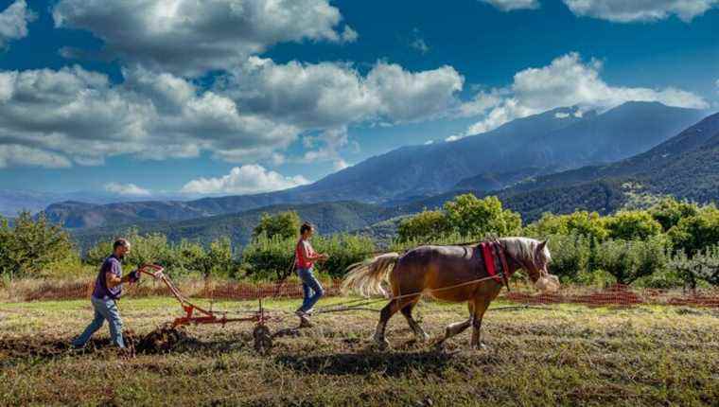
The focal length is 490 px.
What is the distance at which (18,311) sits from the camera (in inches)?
600

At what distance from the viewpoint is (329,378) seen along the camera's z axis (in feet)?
25.1

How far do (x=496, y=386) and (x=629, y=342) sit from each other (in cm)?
345

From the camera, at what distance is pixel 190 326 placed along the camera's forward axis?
10.9m

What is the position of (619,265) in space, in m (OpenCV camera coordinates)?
(12.77, 3.05, 23.91)

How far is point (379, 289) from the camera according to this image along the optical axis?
31.4 feet

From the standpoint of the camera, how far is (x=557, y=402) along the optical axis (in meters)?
6.62

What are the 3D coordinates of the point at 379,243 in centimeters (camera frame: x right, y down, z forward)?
(184, 363, 4388)

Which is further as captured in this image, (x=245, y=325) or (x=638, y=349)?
(x=245, y=325)

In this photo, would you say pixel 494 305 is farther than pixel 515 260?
Yes

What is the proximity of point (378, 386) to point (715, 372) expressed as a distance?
5.22 metres

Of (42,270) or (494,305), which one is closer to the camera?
(494,305)

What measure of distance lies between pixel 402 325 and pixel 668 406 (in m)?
5.49

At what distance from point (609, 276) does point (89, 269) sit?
1121 inches

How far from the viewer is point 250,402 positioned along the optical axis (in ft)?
22.5

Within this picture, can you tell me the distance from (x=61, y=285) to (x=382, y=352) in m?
19.6

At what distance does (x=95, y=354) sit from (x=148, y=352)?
0.90 m

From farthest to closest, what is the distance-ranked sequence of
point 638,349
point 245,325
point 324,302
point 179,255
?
point 179,255 → point 324,302 → point 245,325 → point 638,349

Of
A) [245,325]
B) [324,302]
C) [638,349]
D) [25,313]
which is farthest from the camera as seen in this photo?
[324,302]

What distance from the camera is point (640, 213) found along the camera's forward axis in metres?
68.6

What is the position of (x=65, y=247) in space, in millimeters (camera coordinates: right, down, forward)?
(-22547, 3377, 37312)

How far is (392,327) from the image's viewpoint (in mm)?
10602

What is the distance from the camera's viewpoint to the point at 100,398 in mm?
7031
